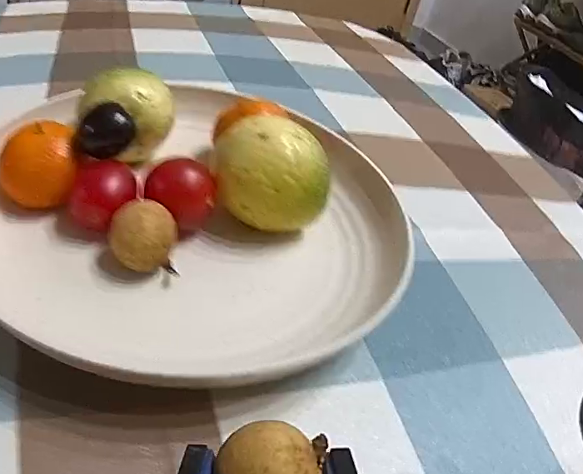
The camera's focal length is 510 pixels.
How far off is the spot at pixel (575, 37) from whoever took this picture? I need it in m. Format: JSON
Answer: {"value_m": 1.382}
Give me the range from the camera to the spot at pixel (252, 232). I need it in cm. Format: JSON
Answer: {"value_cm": 23.2}
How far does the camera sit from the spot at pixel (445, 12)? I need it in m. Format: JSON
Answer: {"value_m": 2.365}
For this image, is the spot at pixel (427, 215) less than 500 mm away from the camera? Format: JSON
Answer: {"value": true}
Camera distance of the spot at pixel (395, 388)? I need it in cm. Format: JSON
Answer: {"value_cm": 18.6}
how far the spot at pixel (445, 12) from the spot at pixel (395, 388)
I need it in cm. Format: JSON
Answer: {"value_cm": 260.5}
